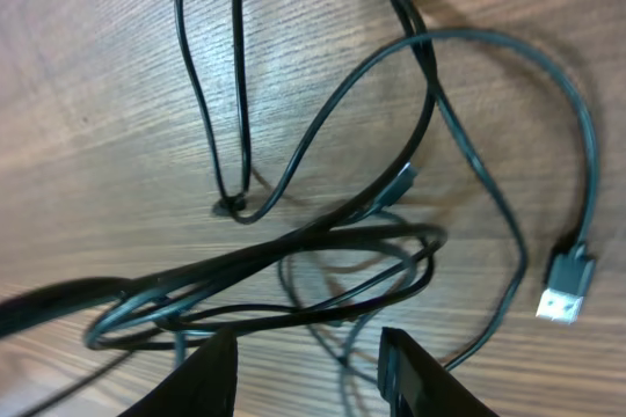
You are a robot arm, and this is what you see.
The lateral shift required before the jaws line up with the plug at (570, 265) is 9.9 centimeters to the right.
Along the tool axis, the plug at (570, 265) sits beyond the tool tip by 5.0 centimeters.
